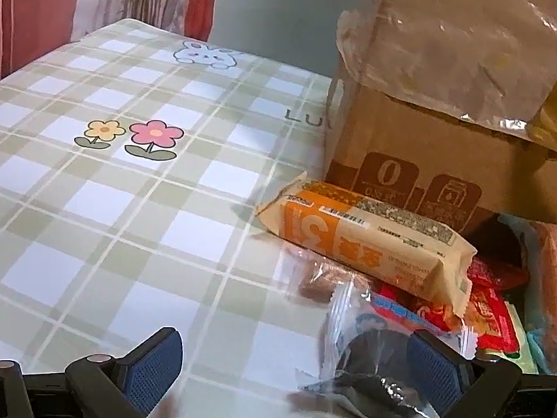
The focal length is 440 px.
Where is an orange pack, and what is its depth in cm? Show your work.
Position in the image: (372, 240)
Endpoints: (282, 190), (471, 286)
Apparent size = √((471 − 282)² + (286 − 190)²) = 212 px
Physical size ≈ 11.6 cm
Depth = focal length × physical size ÷ apparent size = 440 × 11.6 ÷ 212 = 24.1 cm
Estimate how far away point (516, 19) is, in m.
0.186
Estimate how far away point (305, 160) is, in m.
0.327
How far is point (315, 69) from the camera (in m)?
1.393
